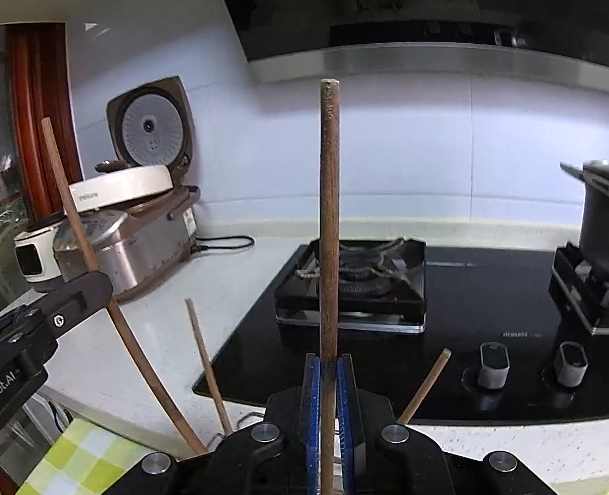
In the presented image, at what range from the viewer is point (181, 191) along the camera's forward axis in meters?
0.765

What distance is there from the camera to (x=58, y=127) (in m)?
0.900

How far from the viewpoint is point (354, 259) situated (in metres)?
0.535

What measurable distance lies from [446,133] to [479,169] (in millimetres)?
107

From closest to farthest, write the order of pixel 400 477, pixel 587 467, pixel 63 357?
pixel 400 477 < pixel 587 467 < pixel 63 357

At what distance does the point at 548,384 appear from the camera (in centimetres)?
30.1

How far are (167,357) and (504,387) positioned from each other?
0.446 meters

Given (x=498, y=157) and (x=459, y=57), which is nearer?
(x=459, y=57)

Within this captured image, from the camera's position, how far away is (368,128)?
0.718m

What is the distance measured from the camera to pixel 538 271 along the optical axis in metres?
0.540

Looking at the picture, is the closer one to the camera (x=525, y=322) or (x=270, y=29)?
(x=525, y=322)

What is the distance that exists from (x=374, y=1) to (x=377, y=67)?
14.5cm

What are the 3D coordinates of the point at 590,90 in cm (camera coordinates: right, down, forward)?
(61.6, -37.2, 51.1)

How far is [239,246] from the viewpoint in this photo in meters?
0.832

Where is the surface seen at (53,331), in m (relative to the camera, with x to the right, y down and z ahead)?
(-0.111, 0.033, 0.120)

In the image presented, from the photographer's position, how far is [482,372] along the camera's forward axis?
313mm

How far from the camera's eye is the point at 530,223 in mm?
676

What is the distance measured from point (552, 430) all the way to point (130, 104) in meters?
1.035

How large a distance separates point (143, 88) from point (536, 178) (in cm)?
94.7

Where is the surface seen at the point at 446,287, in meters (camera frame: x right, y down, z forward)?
(0.234, 0.064, 0.534)

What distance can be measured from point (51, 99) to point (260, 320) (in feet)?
3.508

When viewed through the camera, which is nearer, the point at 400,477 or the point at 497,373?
the point at 400,477

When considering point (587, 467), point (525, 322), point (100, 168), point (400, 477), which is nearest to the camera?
point (400, 477)
